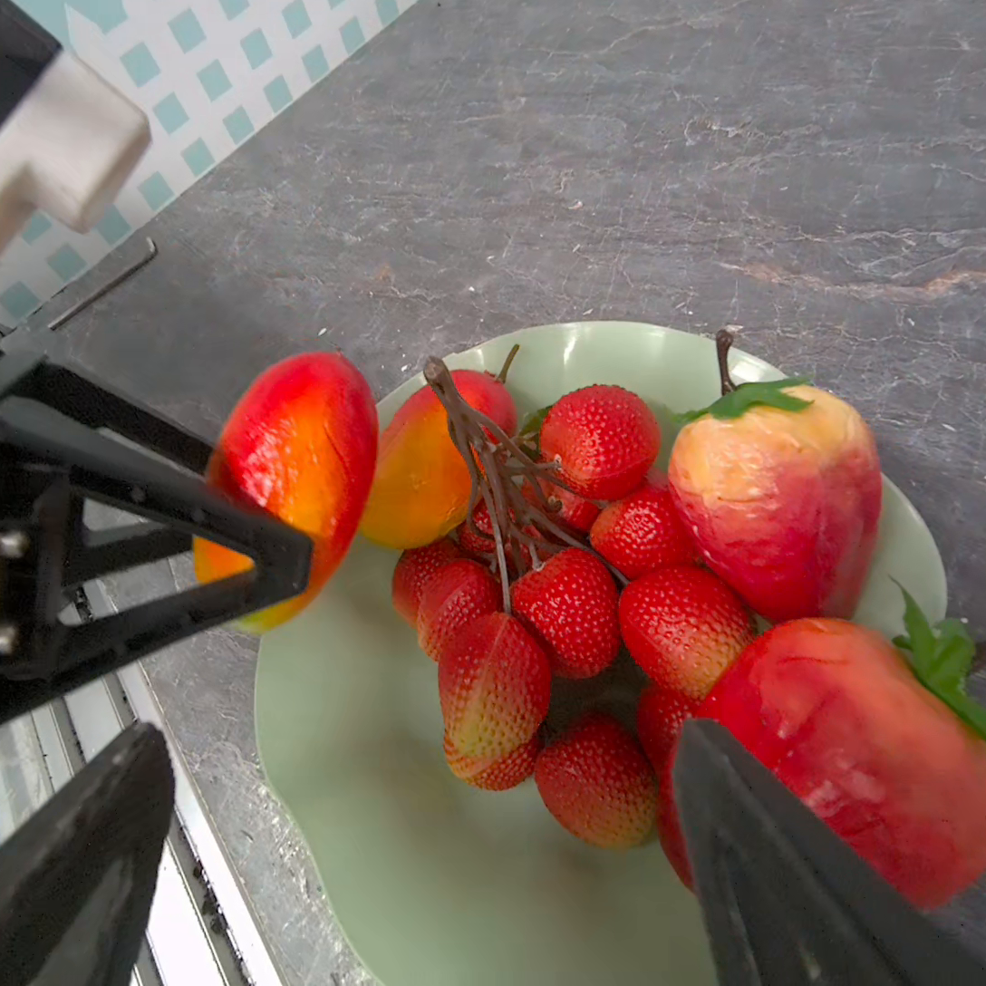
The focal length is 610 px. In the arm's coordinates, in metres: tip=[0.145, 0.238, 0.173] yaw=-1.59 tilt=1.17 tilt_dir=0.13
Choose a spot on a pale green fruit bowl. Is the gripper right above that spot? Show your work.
Pale green fruit bowl: at (465, 889)
Spot straight below the gripper: (554, 858)
Offset right in the image ≈ -0.026 m
Offset up in the image ≈ -0.007 m
Image right, in the arm's axes = (cos(yaw), sin(yaw)) = (cos(-1.59), sin(-1.59)) = (-0.019, -1.000)
Image up, in the arm's axes = (-sin(yaw), cos(yaw)) = (1.000, -0.019)
Move = offset right · image right + offset up · image up = -0.026 · (-0.019, -1.000) + (-0.007) · (1.000, -0.019) = (-0.007, 0.026) m
New position = tip + move = (0.145, 0.238) + (-0.007, 0.026) = (0.138, 0.264) m
Distance to move = √((-0.007)² + 0.026²) = 0.027 m
Lined up (within 0.02 m)? 0.027 ≥ 0.02, so no
